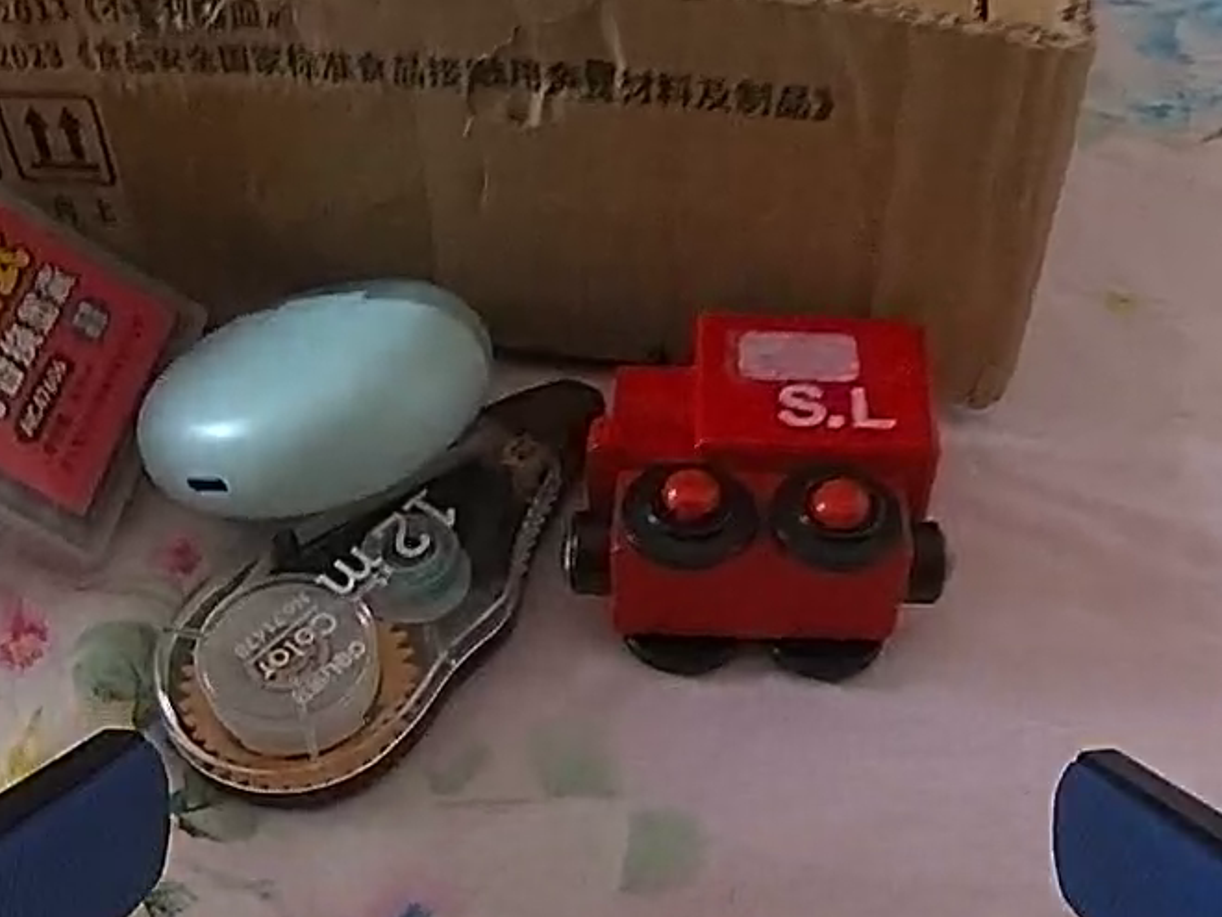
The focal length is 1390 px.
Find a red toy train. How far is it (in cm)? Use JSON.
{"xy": [760, 478], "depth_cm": 19.3}
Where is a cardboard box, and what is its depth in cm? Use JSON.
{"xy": [606, 152], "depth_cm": 20.3}
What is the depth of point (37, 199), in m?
0.229
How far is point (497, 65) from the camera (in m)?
0.195
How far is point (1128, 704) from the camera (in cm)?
19.5
